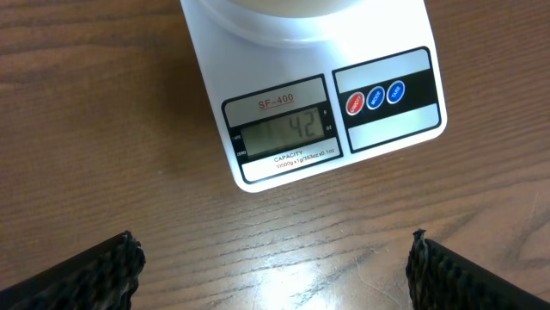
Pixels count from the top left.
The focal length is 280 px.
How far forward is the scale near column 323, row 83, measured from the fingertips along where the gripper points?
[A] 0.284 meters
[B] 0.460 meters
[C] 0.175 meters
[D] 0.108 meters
D
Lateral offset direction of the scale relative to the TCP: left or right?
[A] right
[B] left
A
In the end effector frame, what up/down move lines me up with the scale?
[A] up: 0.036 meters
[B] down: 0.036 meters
A
